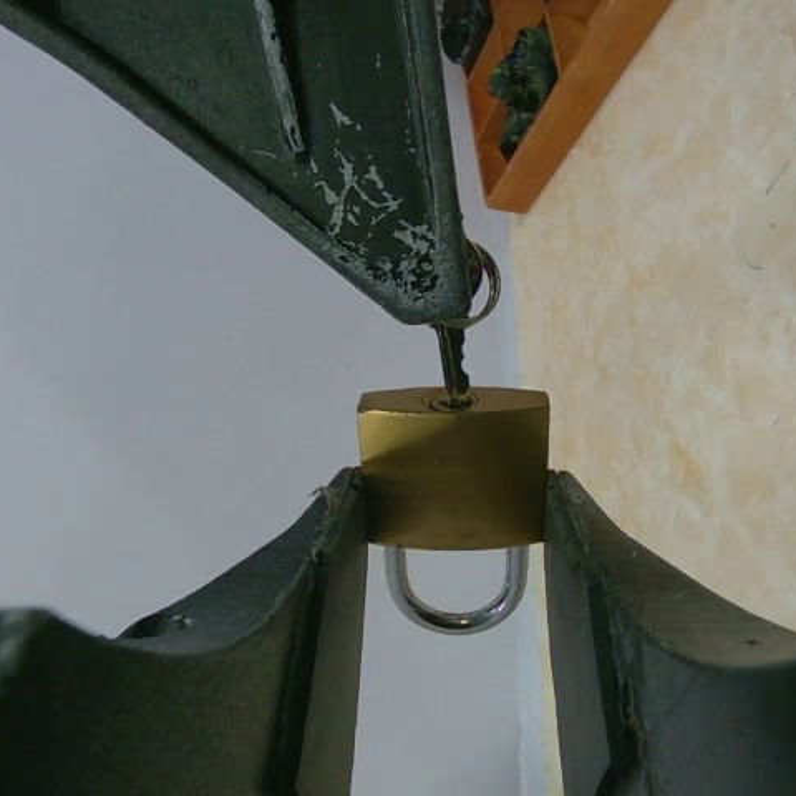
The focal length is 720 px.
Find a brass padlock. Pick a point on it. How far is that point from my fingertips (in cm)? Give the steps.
Where the fingertips would meet: pixel (459, 491), depth ≈ 14.9 cm
Brass padlock: pixel (450, 460), depth ≈ 13.4 cm
Ahead = object depth - fingertip depth = 13.4 - 14.9 = -1.5 cm
Right of the fingertips ≈ -0.2 cm
Down from the fingertips ≈ -0.8 cm
Total distance = √(ahead² + right² + down²) = √((-1.5)² + (-0.2)² + (-0.8)²) = 1.7 cm
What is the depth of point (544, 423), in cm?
13.3
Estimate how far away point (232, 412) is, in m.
0.689
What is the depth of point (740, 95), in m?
0.480
